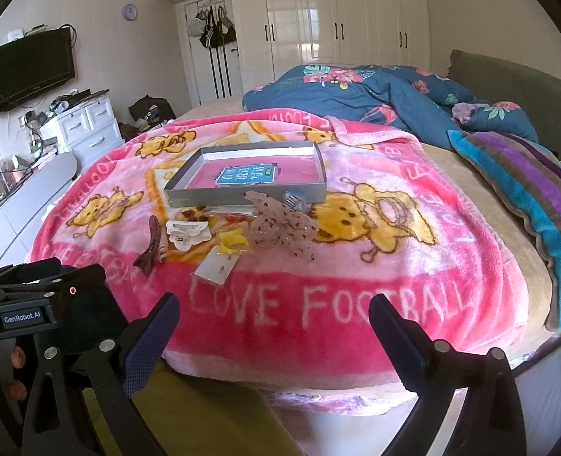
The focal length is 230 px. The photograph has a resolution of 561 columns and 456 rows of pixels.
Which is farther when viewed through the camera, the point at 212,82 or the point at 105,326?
the point at 212,82

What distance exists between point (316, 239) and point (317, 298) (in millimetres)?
97

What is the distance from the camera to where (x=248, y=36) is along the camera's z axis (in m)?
2.045

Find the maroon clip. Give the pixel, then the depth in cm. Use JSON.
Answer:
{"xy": [153, 245], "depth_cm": 31.5}

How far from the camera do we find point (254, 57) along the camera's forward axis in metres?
2.225

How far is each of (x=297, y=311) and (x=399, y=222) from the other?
0.707 ft

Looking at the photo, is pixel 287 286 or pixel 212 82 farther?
pixel 212 82

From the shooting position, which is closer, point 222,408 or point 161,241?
point 222,408

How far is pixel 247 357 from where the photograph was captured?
0.787ft

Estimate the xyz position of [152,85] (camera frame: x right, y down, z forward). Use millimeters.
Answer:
(-1533, -1746, 2133)

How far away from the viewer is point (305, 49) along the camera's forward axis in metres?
2.125

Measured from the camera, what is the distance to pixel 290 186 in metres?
0.389

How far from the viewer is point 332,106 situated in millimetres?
689

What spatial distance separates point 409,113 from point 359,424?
0.964m

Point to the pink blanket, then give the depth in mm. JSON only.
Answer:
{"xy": [352, 255], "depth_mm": 300}

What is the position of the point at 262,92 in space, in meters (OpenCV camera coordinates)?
(-0.074, -0.583, 0.883)

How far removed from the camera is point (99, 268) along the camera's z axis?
0.450 ft

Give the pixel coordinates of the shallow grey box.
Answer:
(246, 192)

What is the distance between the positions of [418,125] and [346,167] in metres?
0.402

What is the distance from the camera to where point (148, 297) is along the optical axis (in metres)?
0.264
